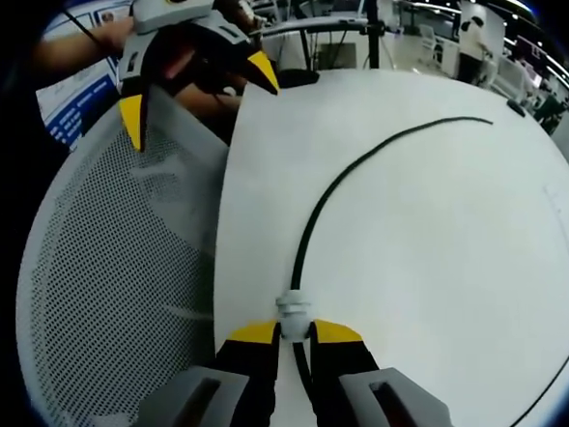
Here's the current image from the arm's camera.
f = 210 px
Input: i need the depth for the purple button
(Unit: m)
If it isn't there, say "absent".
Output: absent
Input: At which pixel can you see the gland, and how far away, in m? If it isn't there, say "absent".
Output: (295, 306), 0.112 meters
